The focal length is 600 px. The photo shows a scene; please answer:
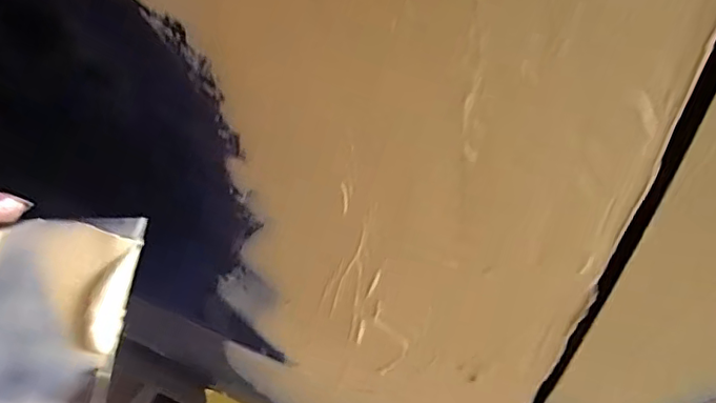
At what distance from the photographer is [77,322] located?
210 mm

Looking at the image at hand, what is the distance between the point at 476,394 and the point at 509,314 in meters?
0.073

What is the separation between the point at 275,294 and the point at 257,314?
0.094 ft

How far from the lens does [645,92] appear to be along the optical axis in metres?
0.211

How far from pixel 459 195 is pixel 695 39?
4.28 inches

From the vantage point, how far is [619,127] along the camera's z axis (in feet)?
0.729

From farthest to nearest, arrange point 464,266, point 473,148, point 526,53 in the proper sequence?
point 464,266 → point 473,148 → point 526,53

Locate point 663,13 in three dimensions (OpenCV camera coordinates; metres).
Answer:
(0.097, -0.059, 0.195)

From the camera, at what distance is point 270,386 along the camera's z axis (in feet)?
1.474

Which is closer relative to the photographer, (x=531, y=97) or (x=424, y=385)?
(x=531, y=97)

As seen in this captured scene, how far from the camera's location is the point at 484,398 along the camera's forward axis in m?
0.341

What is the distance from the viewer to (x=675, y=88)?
0.207m

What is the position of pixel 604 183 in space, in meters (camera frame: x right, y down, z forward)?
(0.097, -0.006, 0.238)

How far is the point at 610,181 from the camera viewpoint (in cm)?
23.6

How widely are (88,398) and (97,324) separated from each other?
2.6 cm

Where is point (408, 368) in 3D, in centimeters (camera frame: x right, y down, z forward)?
(3.1, 10.3, 35.8)

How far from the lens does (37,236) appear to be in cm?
22.7

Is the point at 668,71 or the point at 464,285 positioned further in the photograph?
the point at 464,285

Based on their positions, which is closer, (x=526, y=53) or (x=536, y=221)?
(x=526, y=53)

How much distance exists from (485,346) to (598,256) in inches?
3.52

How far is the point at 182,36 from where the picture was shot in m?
0.288

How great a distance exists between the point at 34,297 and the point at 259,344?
0.683ft

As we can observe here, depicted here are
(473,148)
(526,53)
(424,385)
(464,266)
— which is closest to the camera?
(526,53)
